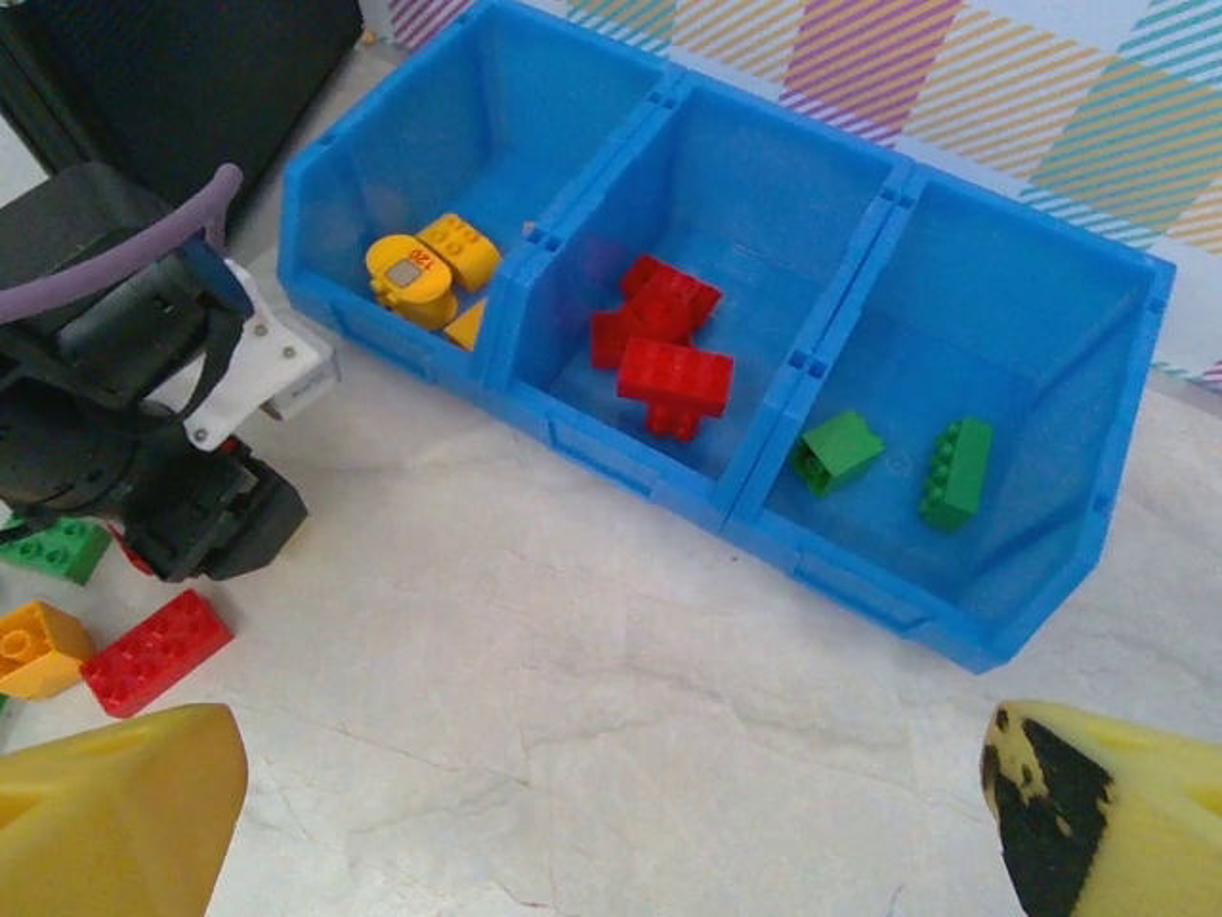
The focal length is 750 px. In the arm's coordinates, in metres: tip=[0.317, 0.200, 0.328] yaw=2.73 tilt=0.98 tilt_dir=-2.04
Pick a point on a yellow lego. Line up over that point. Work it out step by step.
Yellow lego: pixel (44, 640)
Going straight down, the gripper lands at: (564, 853)
Offset right in the picture ≈ -0.261 m
Offset up in the picture ≈ 0.093 m
Picture right, in the arm's axes = (cos(yaw), sin(yaw)) = (cos(2.73), sin(2.73)) = (-0.916, 0.400)
Picture up, in the arm's axes = (-sin(yaw), cos(yaw)) = (-0.400, -0.916)
Move = offset right · picture right + offset up · picture up = -0.261 · (-0.916, 0.400) + 0.093 · (-0.400, -0.916) = (0.202, -0.190) m
Goal = tip + move = (0.317, 0.200) + (0.202, -0.190) = (0.519, 0.010) m
Distance to move = √(0.202² + (-0.190)²) = 0.277 m
Lined up before the move (within 0.02 m)? 0.277 ≥ 0.02, so no
